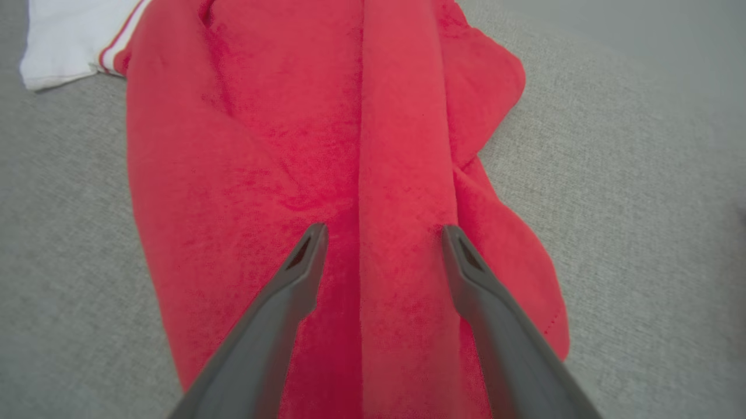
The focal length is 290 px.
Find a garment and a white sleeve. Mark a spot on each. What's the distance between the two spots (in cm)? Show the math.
Garment: pixel (317, 108), depth ≈ 15.6 cm
White sleeve: pixel (81, 29), depth ≈ 17.6 cm
Gap across the image ≈ 17.2 cm
Depth gap = 17.6 - 15.6 = 2.0 cm
Straight-line distance = √(gap across the image² + depth gap²) = √(17.2² + 2.0²) = 17.3 cm
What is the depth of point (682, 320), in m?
0.134
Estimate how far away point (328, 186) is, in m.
0.138
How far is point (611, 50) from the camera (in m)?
0.239
